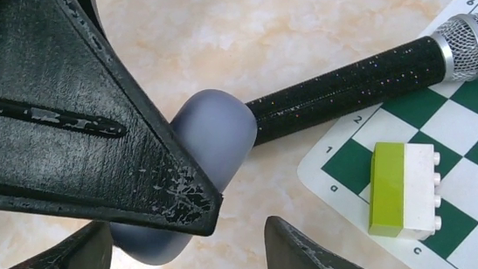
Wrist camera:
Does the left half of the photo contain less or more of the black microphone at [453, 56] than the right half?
less
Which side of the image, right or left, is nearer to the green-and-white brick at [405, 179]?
right
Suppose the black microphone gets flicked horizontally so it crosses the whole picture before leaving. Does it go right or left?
left
